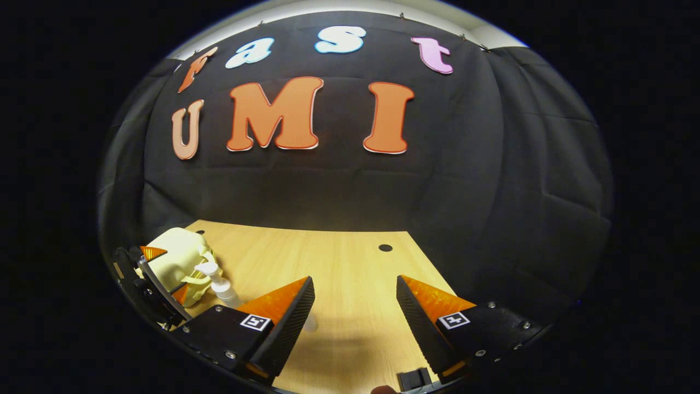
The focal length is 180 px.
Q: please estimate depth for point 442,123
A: ~54.0 centimetres
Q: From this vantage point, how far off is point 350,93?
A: ~47.2 centimetres
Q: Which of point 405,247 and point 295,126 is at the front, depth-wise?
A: Point 295,126
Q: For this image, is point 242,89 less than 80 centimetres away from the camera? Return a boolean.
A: True
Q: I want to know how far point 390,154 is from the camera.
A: ~58.3 centimetres
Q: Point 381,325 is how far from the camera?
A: ~28.6 centimetres
